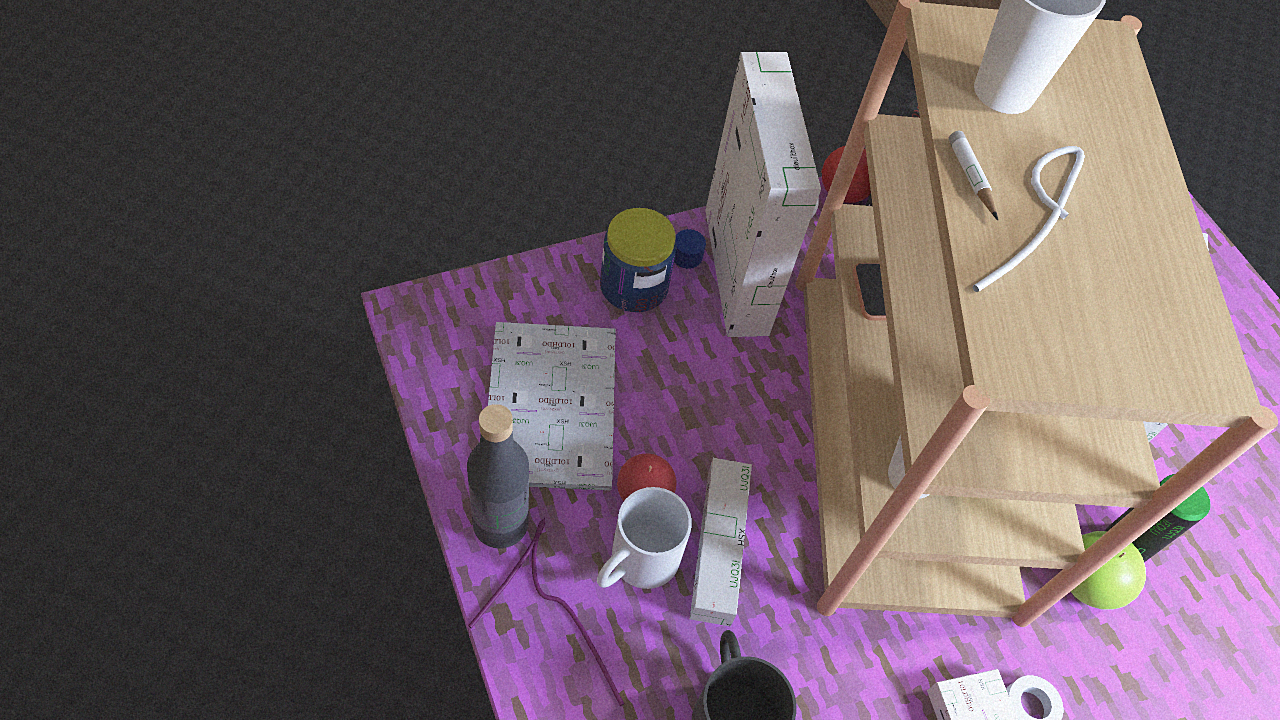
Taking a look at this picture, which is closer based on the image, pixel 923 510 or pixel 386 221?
pixel 923 510

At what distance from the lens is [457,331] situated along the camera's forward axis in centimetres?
126.6

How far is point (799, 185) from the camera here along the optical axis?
1074 mm

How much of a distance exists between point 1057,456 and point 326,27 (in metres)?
2.071

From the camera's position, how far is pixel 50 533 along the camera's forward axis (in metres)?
1.742

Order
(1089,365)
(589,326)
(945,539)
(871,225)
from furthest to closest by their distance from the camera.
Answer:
(589,326) > (871,225) > (945,539) > (1089,365)

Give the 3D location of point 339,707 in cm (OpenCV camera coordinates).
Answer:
(-46.8, 54.1, 163.7)

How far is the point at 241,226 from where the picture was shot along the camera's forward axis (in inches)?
83.22

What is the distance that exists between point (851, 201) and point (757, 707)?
26.91 inches

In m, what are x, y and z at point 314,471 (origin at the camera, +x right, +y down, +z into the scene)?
(-0.571, 0.195, 1.845)

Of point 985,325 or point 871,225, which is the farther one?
point 871,225

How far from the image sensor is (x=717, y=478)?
1.149 metres

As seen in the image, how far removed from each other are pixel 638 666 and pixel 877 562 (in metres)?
0.282

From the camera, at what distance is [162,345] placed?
1.951m

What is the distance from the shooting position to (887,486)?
1.026m

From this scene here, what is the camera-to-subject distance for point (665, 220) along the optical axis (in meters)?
1.249

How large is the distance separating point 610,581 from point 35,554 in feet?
3.789

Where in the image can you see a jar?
[637,259]
